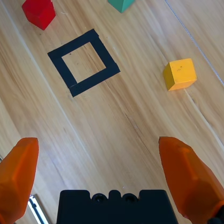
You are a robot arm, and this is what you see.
- Is the yellow cube located at (179,74)'s width under 70 millimetres? Reply YES or NO.
- YES
- Looking at this photo, what's the depth of the yellow cube located at (179,74)? Reply in plain English.
- It's about 353 millimetres away.
